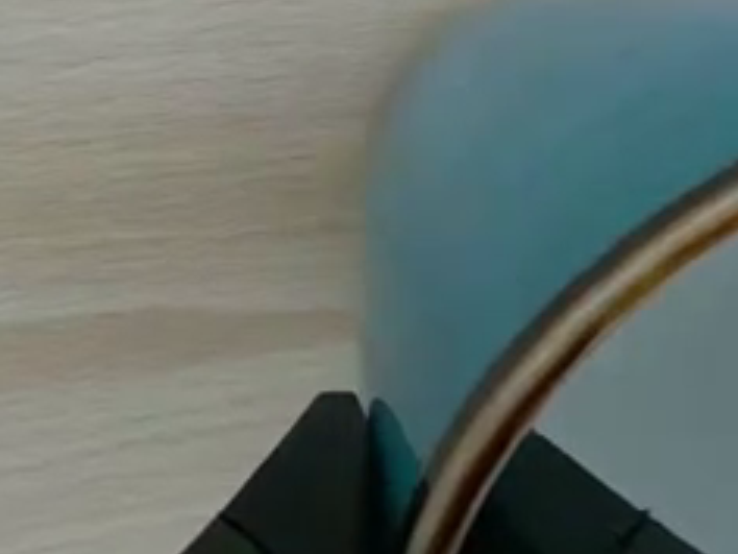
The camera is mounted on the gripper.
what is distance between the point at (461, 530) and the point at (408, 57)
A. 2 inches B. 5 inches
B
Is it more than 4 inches from the camera to the point at (182, 377)?
A. Yes B. No
A
Give the depth of the point at (67, 549) relative to the camera.
A. 7 inches B. 16 inches
A
depth of the point at (114, 499)
A. 7 inches B. 30 inches C. 12 inches D. 19 inches
A
So how far away from us is the point at (408, 57) in this picture?
A. 7 inches B. 10 inches
A
Order the point at (98, 524) and the point at (461, 530) by distance to the camera: which is closest?
A. the point at (98, 524) B. the point at (461, 530)
B
